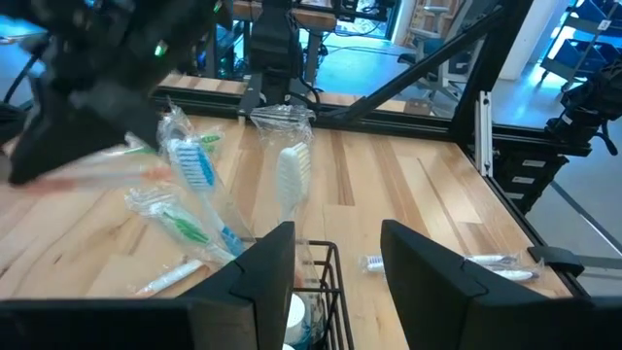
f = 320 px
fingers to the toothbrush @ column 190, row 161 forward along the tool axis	5 cm
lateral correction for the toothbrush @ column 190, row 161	left: 7 cm
